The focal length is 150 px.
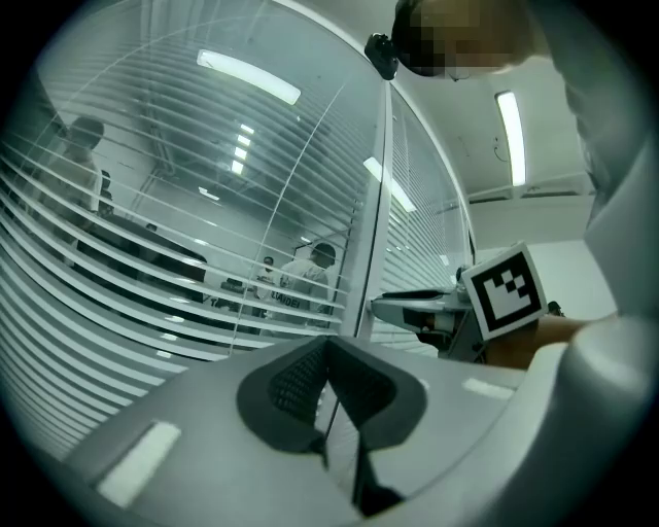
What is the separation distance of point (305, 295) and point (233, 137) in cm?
23.7

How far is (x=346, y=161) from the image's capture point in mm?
277

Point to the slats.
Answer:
[124, 297]

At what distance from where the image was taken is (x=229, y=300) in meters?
0.148

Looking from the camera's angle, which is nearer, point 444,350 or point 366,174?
point 444,350

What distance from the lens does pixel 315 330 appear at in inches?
8.28

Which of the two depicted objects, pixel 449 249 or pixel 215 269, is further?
pixel 449 249

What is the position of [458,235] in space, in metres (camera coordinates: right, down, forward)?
(1.037, -0.219, 1.042)

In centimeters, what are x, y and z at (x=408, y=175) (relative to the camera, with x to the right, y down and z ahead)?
(28.1, -31.5, 48.7)

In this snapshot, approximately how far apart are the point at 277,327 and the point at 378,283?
0.556ft

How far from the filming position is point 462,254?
1073mm

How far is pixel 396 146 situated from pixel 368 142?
0.249m

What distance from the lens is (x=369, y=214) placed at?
0.282m

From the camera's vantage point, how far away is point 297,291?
199 mm

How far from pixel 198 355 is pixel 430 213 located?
817 mm

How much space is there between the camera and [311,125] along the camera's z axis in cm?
23.2

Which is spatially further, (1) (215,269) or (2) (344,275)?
(2) (344,275)

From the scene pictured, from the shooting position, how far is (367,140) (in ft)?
1.071
